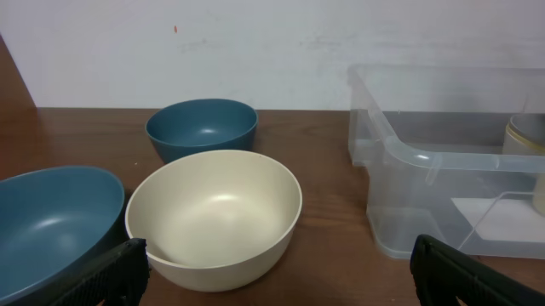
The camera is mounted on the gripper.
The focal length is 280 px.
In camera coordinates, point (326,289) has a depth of 26 centimetres.
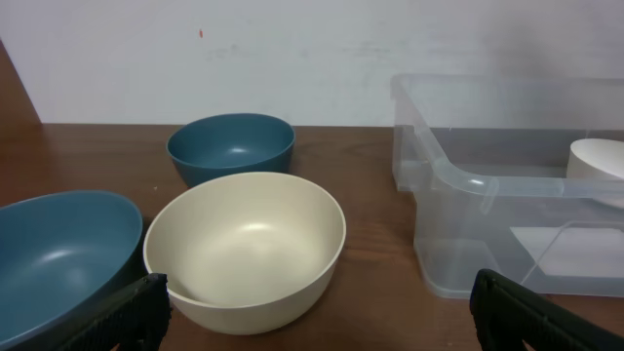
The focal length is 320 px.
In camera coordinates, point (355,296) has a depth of 28 centimetres.
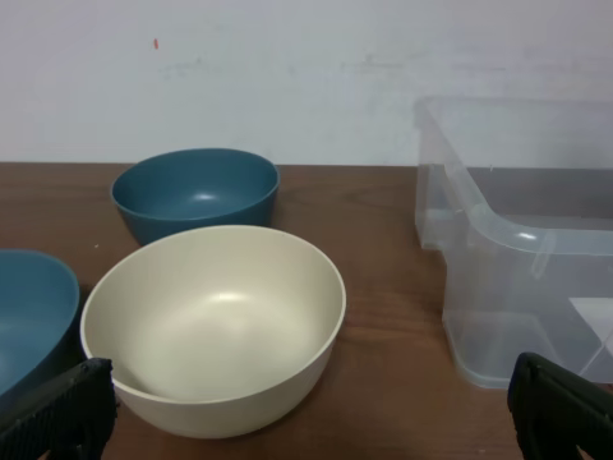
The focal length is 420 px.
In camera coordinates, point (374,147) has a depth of 60 centimetres.
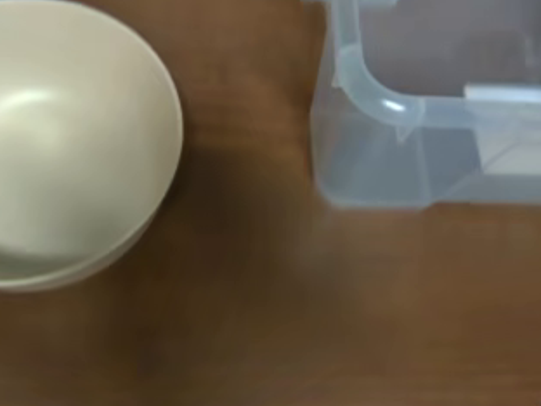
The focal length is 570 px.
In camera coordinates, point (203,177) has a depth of 36 centimetres.
